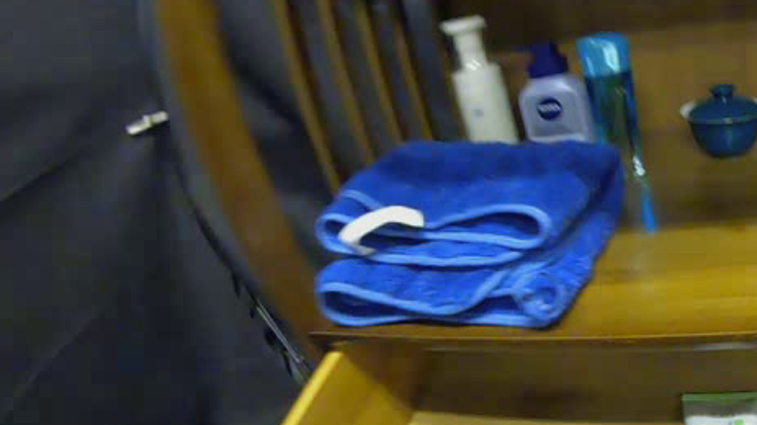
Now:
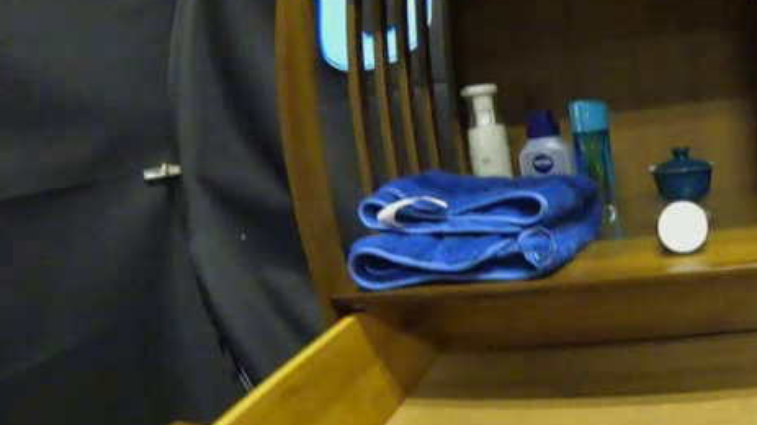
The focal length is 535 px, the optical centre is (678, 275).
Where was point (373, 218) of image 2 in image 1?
[336, 239]
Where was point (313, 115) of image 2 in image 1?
[230, 116]
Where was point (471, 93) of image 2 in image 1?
[453, 30]
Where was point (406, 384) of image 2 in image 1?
[412, 403]
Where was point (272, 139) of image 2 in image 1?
[256, 71]
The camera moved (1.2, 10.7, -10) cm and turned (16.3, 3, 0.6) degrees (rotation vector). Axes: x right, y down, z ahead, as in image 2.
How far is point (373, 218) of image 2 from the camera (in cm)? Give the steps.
Same point in image 1: (336, 239)
Lens distortion: too large to triangulate
Estimated depth ~ 36.9 cm
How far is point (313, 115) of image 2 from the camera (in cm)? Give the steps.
Same point in image 1: (230, 116)
Lens distortion: too large to triangulate
Estimated depth ~ 32.3 cm
